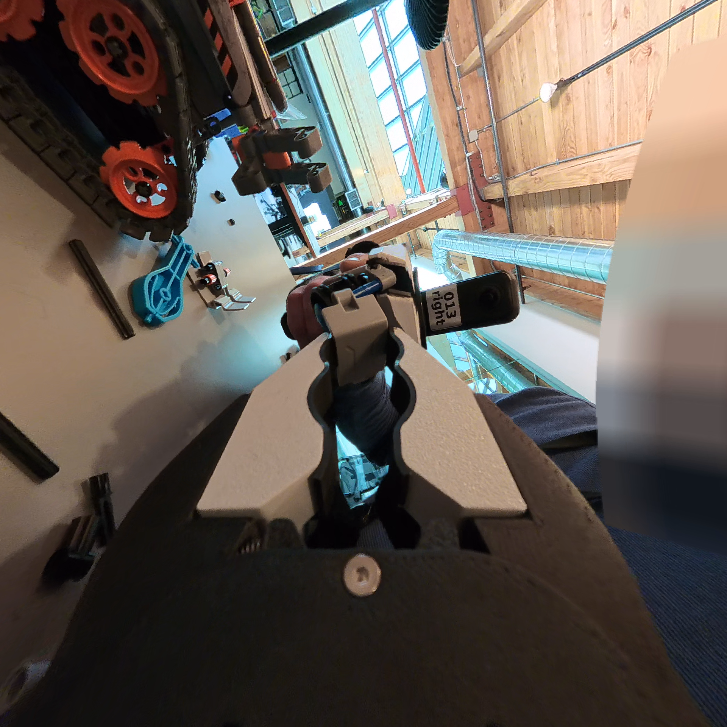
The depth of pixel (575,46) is 7.6 feet.
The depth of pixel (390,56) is 15.4 feet.
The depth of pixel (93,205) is 0.5 feet.
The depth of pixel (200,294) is 0.8 feet.
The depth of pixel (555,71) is 8.3 feet.
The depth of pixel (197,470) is 0.2 feet.
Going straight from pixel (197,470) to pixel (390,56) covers 21.8 feet.
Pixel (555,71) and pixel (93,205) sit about 12.4 feet from each other.
